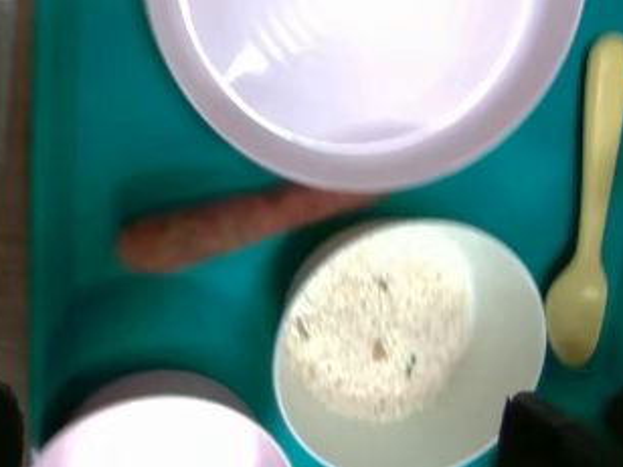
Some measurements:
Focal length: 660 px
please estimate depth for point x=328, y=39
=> Around 28.2 cm.
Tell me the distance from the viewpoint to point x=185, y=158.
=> Around 28.7 cm.
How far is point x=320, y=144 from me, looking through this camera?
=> Around 28.9 cm.
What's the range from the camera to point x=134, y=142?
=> Around 28.0 cm.
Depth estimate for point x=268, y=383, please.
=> Around 32.6 cm.
